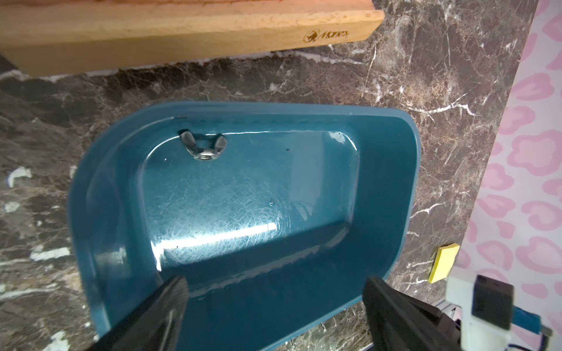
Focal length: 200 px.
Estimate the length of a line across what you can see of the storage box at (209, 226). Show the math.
Real size ≈ 25.0 cm
Opposite edges: (69, 224), (407, 229)
Size in the image = √((407 - 69)² + (229 - 224)²) = 338 px
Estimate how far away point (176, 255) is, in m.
0.164
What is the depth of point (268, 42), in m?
0.111
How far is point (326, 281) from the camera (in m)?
0.201
